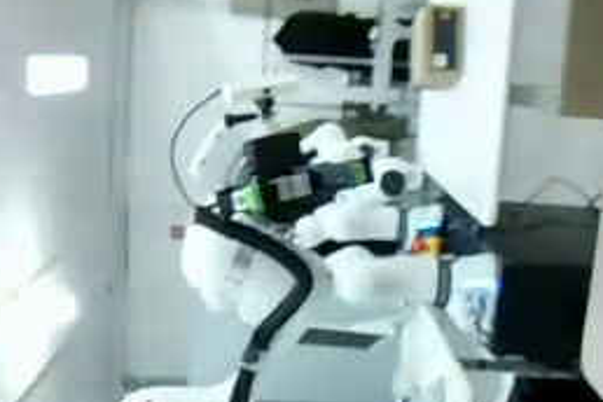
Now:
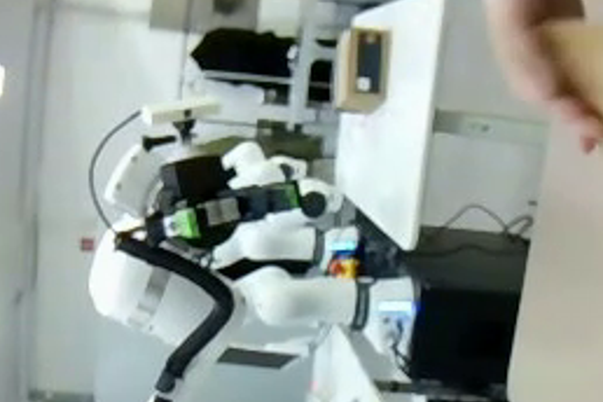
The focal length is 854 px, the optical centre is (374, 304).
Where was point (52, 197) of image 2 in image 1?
[140, 186]
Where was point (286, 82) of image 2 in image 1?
[369, 63]
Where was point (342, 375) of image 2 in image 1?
[427, 353]
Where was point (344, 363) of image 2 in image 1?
[429, 341]
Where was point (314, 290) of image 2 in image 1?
[397, 268]
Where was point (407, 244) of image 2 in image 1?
[487, 220]
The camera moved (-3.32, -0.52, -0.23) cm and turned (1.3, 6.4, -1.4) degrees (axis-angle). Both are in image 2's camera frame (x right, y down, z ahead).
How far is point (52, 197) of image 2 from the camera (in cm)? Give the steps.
In image 1: (140, 186)
Lens distortion: too large to triangulate
Depth by eye ≈ 575.0 cm
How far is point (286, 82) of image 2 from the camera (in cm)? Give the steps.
In image 1: (369, 63)
Lens distortion: too large to triangulate
Depth by eye ≈ 523.6 cm
